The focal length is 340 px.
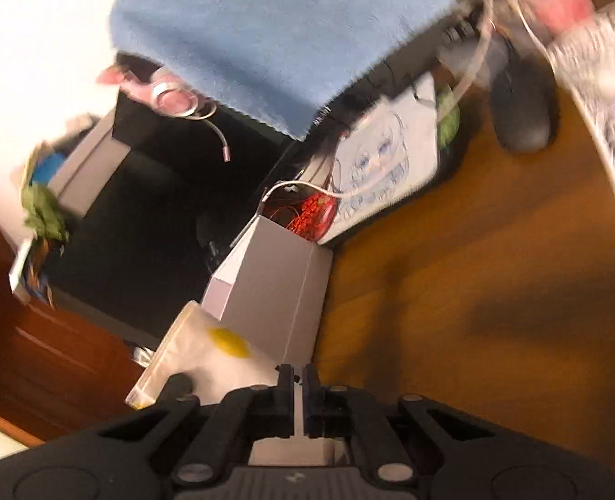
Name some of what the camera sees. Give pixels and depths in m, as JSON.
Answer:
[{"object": "wooden table", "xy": [458, 290], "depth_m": 0.228}]

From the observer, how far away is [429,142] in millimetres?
298

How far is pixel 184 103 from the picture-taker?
45.7 centimetres

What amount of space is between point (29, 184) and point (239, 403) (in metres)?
0.770

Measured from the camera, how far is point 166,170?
663 millimetres

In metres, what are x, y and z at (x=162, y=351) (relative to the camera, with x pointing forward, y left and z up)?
(0.213, 0.101, -0.069)

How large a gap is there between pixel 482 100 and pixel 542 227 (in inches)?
7.41

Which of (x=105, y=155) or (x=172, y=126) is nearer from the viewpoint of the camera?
(x=172, y=126)

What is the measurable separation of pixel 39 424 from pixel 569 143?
2.623 metres

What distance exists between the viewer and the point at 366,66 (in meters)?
0.403

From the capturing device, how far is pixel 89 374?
73.91 inches

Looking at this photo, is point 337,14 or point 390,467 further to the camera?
point 337,14

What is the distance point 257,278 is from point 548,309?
29.8 centimetres

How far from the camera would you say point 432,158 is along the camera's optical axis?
0.287m

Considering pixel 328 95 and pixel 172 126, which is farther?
pixel 172 126

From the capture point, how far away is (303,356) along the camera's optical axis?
36.2cm

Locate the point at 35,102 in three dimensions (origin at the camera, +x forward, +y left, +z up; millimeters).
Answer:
(689, 787, 471)

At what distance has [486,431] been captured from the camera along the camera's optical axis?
0.063m
